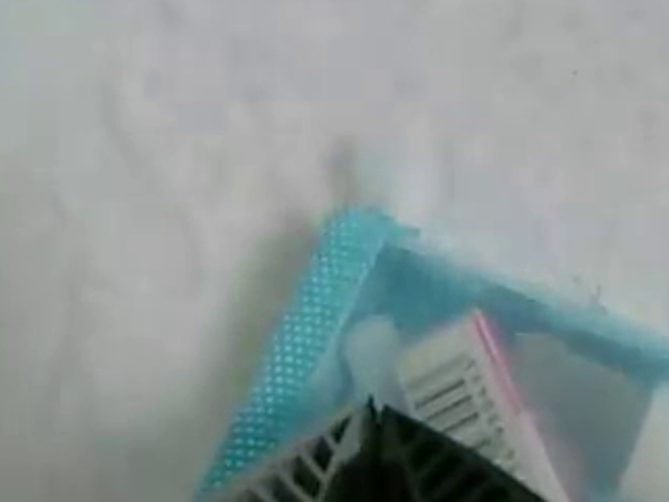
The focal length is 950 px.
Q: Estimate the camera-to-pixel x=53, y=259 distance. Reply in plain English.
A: From where the picture was taken, pixel x=53, y=259 is about 17.1 centimetres away.
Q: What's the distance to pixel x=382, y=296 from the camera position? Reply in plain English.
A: Looking through the camera, pixel x=382, y=296 is about 15.9 centimetres away.
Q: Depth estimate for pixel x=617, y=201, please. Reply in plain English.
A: In this image, the depth of pixel x=617, y=201 is roughly 15.7 centimetres.
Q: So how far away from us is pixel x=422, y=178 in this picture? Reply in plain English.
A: Looking through the camera, pixel x=422, y=178 is about 16.4 centimetres away.
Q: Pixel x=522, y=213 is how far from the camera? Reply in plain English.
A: In this image, the depth of pixel x=522, y=213 is roughly 15.9 centimetres.
